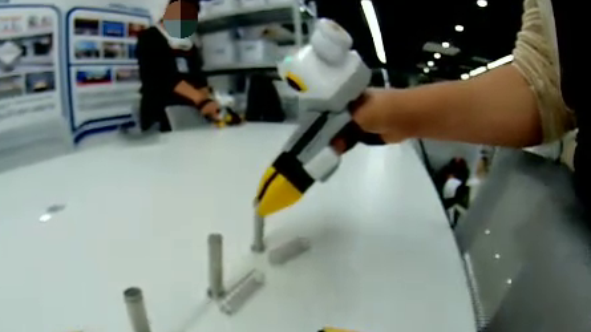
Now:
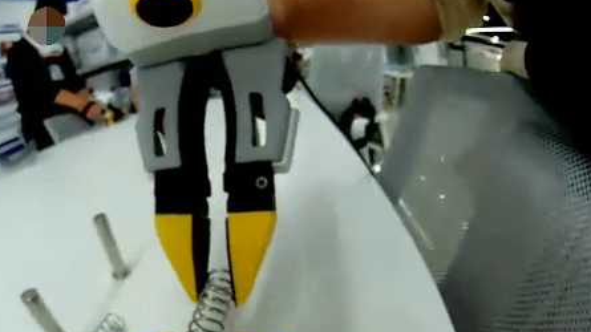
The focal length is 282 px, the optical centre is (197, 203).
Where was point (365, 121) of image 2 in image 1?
[458, 183]
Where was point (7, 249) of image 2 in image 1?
[141, 208]
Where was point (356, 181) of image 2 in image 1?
[437, 229]
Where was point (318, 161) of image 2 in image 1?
[411, 206]
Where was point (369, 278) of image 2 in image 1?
[430, 295]
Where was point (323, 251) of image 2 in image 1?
[403, 270]
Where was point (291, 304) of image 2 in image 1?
[376, 296]
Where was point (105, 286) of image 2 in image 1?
[241, 254]
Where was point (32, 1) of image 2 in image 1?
out of view
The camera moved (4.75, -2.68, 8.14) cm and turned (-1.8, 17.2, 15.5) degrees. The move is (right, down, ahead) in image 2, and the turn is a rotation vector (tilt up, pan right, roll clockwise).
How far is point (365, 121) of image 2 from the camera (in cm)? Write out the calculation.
Same point in image 1: (458, 183)
Lens distortion: too large to triangulate
Depth by eye ≈ 82.2 cm
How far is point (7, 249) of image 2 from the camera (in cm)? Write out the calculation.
Same point in image 1: (141, 208)
Lens distortion: too large to triangulate
Depth by eye ≈ 31.7 cm
